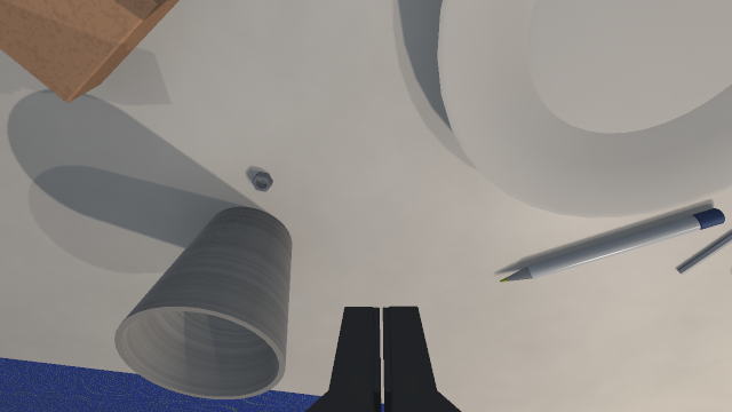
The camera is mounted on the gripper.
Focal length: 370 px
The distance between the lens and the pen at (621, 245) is nine inches.
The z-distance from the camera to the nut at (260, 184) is eight inches.
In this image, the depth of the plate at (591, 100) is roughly seven inches.
